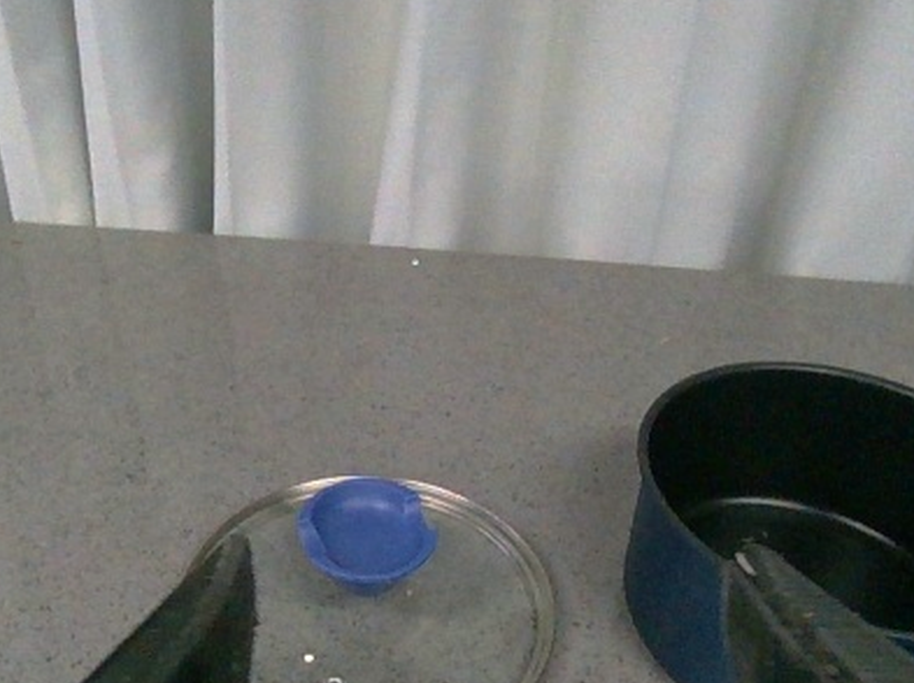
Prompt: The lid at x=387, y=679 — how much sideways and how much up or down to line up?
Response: 0.5 inches left, 9.1 inches down

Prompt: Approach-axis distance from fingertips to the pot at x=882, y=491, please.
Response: 11.1 inches

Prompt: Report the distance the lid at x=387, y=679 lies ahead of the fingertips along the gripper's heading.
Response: 7.7 inches

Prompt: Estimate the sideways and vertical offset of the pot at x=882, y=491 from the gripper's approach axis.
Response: 8.9 inches right, 7.9 inches down

